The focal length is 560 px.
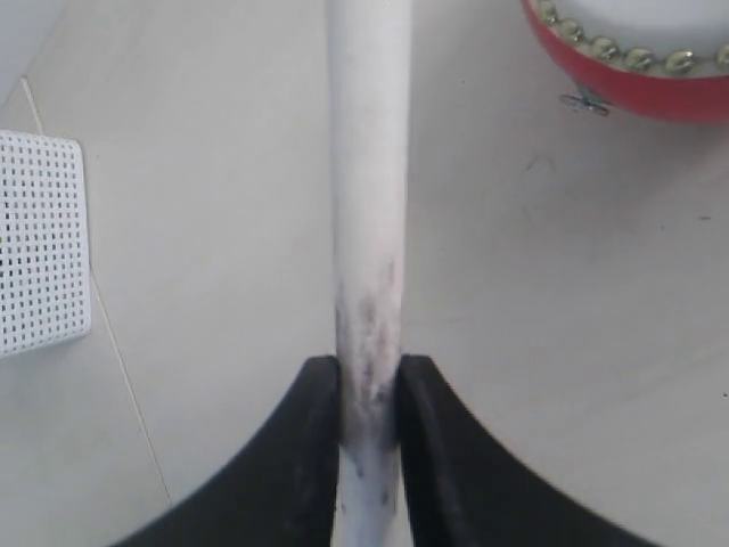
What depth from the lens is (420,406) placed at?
0.305 ft

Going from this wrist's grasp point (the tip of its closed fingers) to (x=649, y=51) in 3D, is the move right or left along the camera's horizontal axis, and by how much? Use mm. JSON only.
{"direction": "right", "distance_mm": 83}

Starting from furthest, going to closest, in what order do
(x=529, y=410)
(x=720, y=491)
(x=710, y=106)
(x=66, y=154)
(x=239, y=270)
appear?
1. (x=66, y=154)
2. (x=239, y=270)
3. (x=529, y=410)
4. (x=720, y=491)
5. (x=710, y=106)

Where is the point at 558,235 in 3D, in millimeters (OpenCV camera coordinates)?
(99, -6, 285)

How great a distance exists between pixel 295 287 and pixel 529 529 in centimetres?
33.7

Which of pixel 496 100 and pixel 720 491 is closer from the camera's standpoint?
pixel 720 491

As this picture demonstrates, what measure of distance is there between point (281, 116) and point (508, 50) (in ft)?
0.54

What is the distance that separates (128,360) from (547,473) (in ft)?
1.25

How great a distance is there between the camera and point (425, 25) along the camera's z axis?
32.3 centimetres

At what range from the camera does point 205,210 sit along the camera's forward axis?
0.44m

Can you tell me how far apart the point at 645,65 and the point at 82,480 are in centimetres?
62.6

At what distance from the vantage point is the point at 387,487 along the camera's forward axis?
0.354ft

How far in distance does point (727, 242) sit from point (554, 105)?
3.94 inches

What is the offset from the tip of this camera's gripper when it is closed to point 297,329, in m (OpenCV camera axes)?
(-0.047, 0.026, 0.273)

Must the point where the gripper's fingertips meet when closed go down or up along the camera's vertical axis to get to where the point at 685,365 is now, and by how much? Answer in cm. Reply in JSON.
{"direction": "down", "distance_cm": 2.1}

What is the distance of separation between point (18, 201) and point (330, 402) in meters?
0.49

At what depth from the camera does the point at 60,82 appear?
557 millimetres

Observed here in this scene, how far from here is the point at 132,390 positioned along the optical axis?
0.52m

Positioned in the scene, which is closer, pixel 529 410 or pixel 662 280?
pixel 662 280

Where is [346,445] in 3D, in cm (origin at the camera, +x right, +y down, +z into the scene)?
(-0.3, 3.8, 10.7)

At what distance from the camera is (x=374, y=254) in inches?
4.05

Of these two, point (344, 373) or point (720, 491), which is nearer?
point (344, 373)

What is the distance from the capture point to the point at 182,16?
44.6cm

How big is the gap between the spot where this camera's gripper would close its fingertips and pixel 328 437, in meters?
0.03

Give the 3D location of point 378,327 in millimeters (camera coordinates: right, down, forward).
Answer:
(3, 15, 105)

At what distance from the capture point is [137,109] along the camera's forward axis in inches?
19.18

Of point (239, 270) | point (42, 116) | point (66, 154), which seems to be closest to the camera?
point (239, 270)
